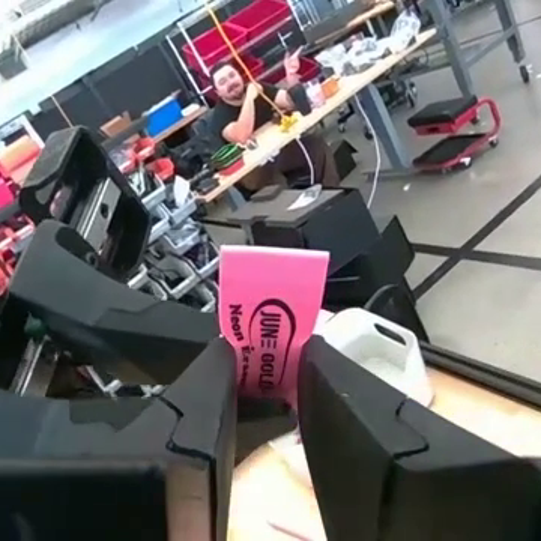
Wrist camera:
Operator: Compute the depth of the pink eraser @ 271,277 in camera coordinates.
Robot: about 9.3 centimetres
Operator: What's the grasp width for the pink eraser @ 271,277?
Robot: about 1.9 centimetres
